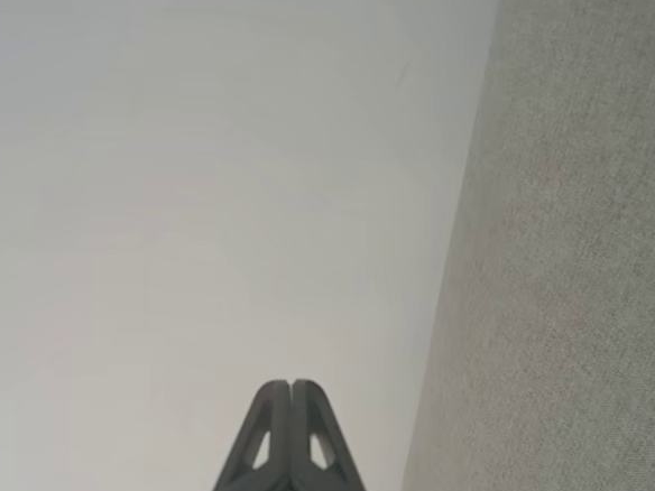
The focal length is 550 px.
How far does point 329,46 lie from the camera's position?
0.514 m

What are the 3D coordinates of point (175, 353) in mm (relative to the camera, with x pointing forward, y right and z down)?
(567, -159, 115)

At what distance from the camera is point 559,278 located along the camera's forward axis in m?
0.239

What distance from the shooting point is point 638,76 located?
19.8 centimetres

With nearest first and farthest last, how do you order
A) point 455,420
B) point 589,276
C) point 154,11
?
point 589,276, point 455,420, point 154,11

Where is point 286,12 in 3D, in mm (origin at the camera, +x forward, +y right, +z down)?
(500, -36, -199)

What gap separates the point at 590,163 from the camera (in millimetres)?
223

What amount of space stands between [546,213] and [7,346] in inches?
21.07

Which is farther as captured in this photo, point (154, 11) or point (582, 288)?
point (154, 11)

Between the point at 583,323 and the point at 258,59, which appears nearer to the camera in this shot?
the point at 583,323

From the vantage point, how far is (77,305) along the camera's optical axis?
547 mm

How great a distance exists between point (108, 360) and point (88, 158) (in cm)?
21.1

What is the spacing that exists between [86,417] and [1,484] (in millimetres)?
148

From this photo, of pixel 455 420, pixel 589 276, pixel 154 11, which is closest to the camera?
pixel 589 276

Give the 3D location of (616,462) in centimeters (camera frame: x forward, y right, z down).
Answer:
(19.4, 10.1, 7.6)

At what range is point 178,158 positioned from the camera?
51.4 cm

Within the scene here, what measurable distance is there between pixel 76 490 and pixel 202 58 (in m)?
0.509

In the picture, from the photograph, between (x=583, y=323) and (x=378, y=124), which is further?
(x=378, y=124)

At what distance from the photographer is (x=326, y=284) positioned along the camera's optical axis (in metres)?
0.567

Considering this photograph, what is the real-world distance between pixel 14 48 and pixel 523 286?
0.446 metres

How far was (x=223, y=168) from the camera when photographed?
0.523m

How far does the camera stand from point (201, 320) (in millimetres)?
559

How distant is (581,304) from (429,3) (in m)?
0.373
